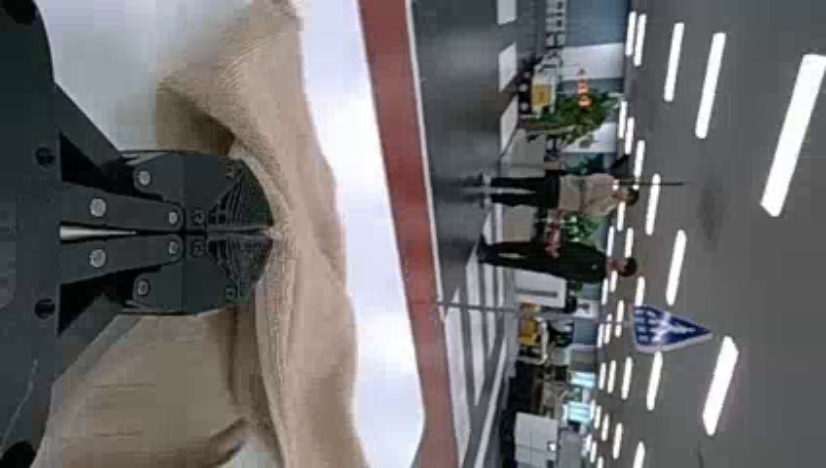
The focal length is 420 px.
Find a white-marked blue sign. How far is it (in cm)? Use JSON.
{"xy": [667, 332], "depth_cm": 296.3}
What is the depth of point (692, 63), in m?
6.23
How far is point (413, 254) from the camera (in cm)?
314.5
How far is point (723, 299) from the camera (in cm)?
462.1
